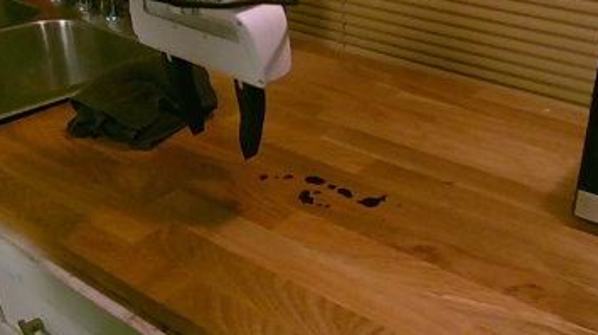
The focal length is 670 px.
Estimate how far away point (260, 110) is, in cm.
65.7
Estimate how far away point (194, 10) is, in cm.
61.2
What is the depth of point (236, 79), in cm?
63.0
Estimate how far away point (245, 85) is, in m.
0.625
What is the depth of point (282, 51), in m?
0.594
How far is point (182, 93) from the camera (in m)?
0.701
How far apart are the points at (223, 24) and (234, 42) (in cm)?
2.1
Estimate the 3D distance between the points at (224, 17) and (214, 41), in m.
0.034
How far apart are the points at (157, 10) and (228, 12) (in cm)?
12.6
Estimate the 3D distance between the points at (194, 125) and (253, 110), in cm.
10.7
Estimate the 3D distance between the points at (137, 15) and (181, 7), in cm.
10.0
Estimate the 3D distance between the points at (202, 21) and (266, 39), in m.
0.079
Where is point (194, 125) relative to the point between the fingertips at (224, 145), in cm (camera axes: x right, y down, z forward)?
-3.5, -2.3, 0.9
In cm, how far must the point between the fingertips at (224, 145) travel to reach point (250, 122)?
7.4
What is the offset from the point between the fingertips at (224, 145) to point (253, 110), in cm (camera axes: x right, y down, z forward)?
4.2, -3.0, -6.5
